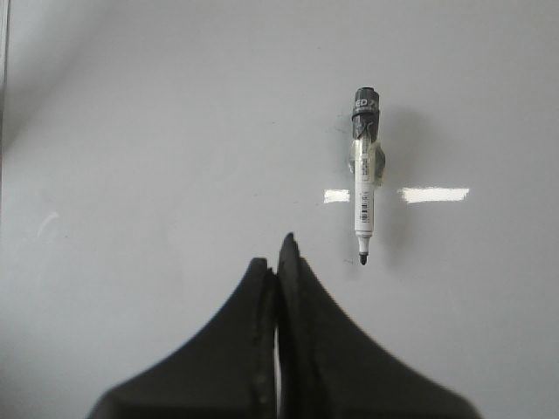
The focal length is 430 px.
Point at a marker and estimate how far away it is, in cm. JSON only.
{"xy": [368, 156], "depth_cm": 33.0}
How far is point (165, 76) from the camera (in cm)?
37.1
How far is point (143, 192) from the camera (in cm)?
36.0
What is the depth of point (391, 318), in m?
0.341
